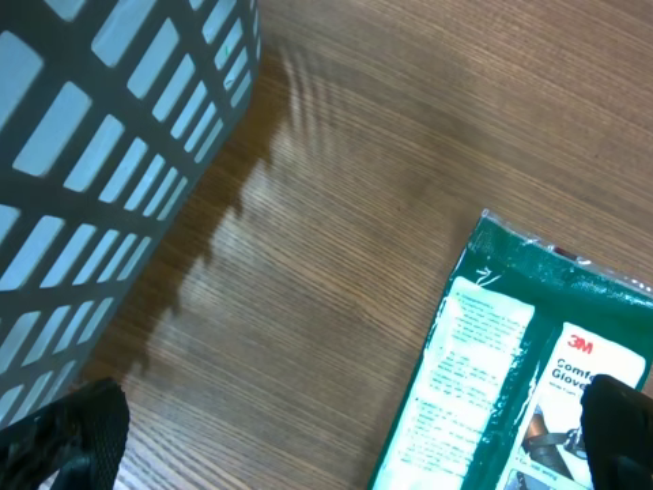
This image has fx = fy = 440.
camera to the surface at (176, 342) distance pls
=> Looks like 281 mm.
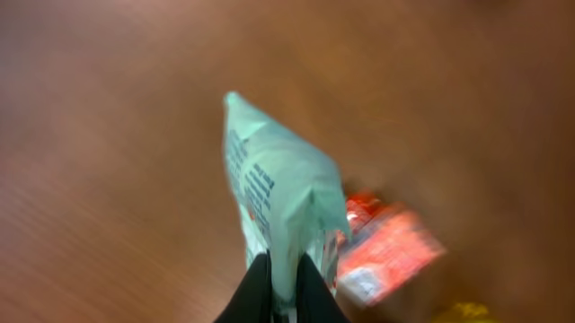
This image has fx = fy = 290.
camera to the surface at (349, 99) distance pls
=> Looks like 234 mm.
